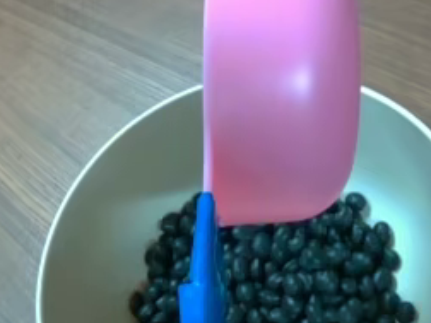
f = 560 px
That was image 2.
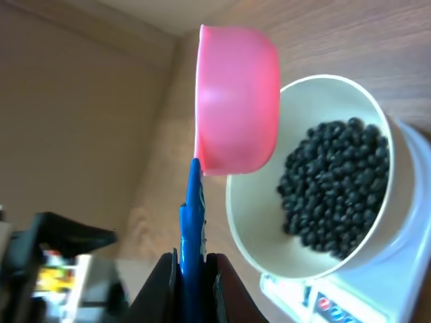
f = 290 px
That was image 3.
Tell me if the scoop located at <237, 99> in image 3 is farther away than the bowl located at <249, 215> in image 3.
no
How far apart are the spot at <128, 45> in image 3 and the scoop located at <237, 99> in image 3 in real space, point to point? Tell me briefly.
34.2 inches or so.
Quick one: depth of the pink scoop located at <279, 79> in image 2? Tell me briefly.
Looks like 4.8 inches.
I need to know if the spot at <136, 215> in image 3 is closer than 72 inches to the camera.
yes
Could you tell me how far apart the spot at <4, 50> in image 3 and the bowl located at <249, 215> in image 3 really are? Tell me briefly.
32.6 inches
